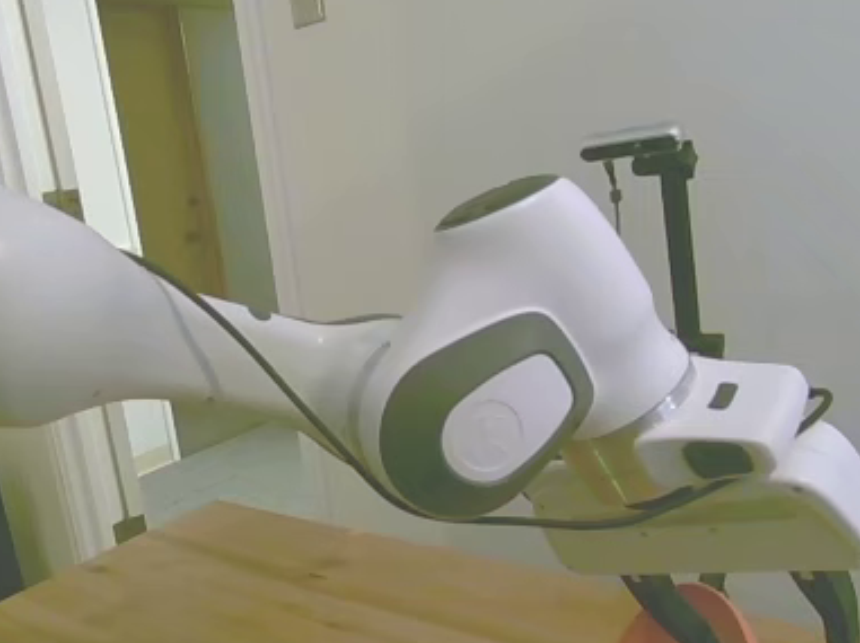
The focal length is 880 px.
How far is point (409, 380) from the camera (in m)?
0.408
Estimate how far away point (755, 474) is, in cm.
43.2
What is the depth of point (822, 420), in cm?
44.0
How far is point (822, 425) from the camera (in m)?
0.438
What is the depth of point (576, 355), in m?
0.422
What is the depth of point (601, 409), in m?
0.445
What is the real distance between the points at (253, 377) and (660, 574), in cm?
28.2
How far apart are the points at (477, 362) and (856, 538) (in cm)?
20.8
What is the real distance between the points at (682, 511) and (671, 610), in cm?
9.9
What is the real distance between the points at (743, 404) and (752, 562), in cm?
10.3
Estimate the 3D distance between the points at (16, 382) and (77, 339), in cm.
3.1
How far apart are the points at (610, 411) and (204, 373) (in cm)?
21.7
